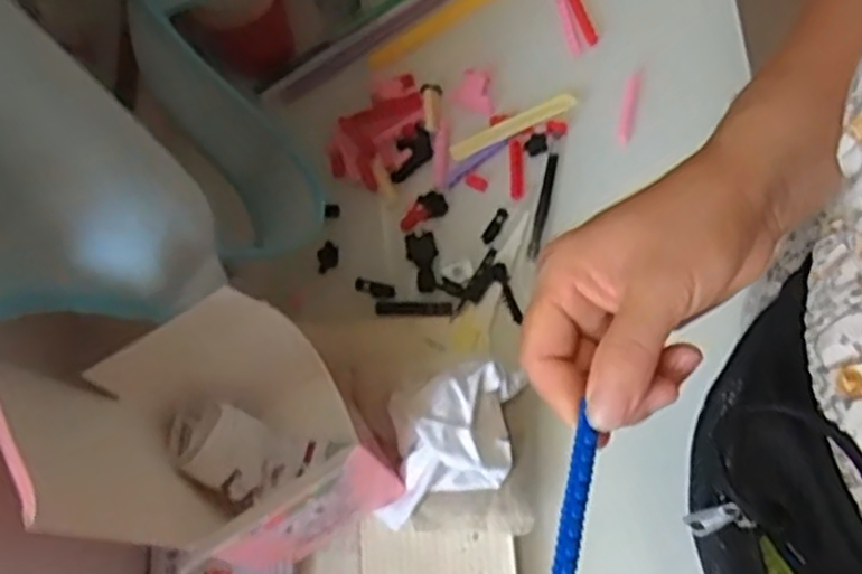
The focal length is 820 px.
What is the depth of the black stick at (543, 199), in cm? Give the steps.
Edges: (554, 151), (532, 258)
Real size ≈ 7.1 cm
Size in the image = √((554 − 532)² + (258 − 151)²) = 109 px
Distance = focal length × real size ÷ size in the image = 820 × 7.1 ÷ 109 = 53.4 cm
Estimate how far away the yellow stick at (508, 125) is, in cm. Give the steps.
Edges: (450, 157), (576, 98)
Real size ≈ 9.3 cm
Size in the image = √((576 − 450)² + (157 − 98)²) = 139 px
Distance = focal length × real size ÷ size in the image = 820 × 9.3 ÷ 139 = 54.9 cm
